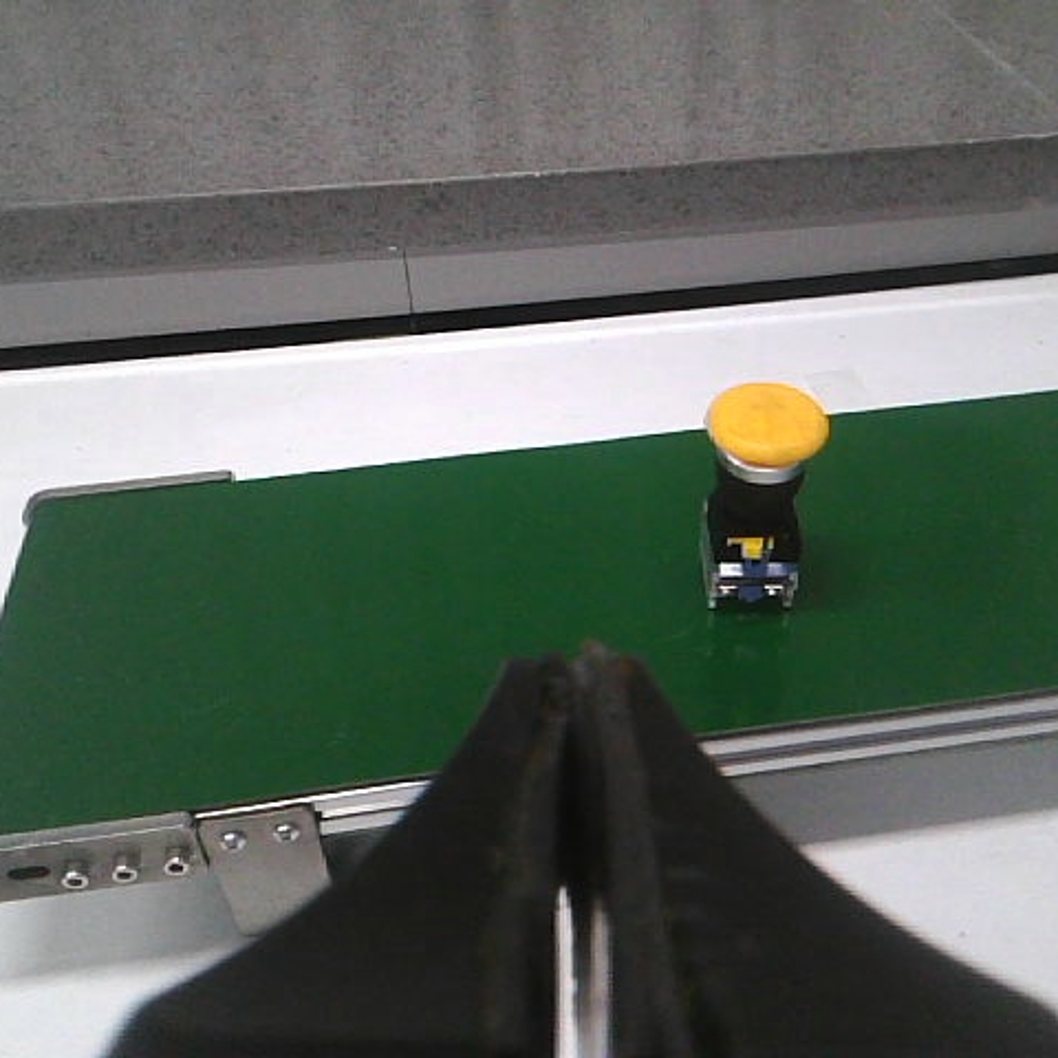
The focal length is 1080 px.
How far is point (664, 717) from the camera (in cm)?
9.8
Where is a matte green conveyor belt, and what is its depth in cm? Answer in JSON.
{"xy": [250, 640], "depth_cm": 37.1}
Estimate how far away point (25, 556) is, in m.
0.40
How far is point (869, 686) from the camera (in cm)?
35.1
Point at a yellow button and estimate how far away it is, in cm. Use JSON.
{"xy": [765, 424], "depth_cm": 33.9}
